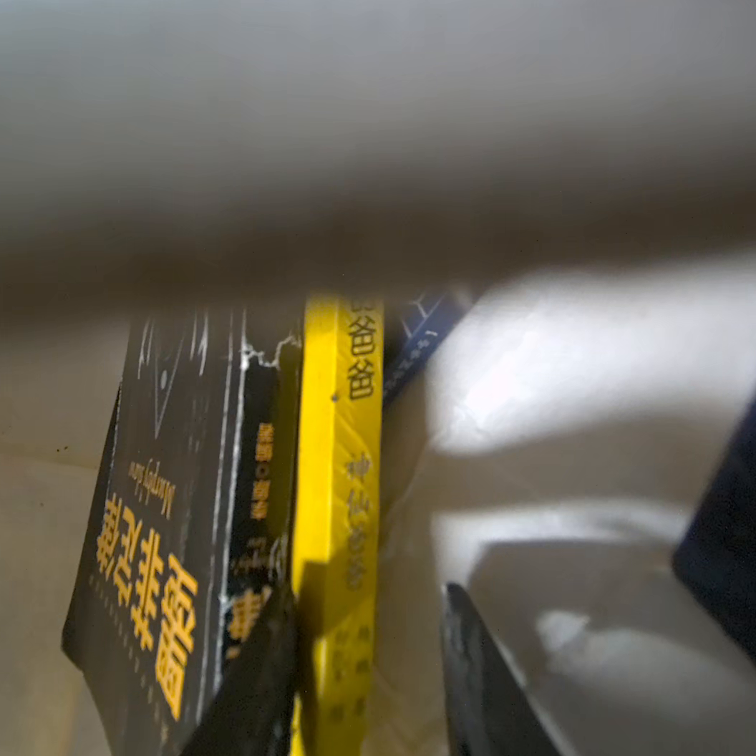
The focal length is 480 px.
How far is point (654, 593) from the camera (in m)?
0.08
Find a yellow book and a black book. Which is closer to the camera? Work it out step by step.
Yellow book: at (338, 481), depth ≈ 9.8 cm
Black book: at (160, 512), depth ≈ 13.7 cm
Comparison: 9.8 < 13.7
Closer to the camera: yellow book
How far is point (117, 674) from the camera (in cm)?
14.0
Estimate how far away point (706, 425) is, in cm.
7.6
